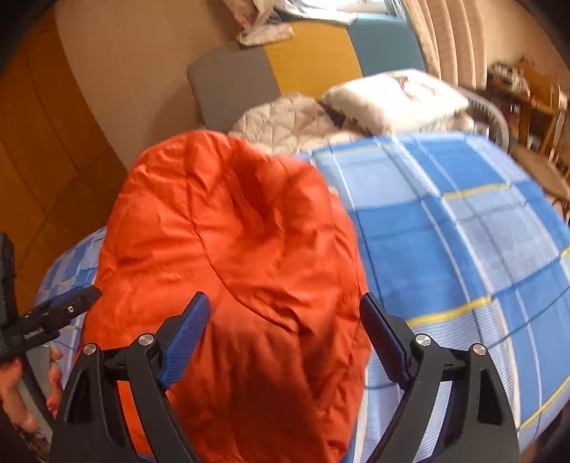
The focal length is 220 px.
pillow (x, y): (395, 96)
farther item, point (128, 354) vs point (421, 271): point (421, 271)
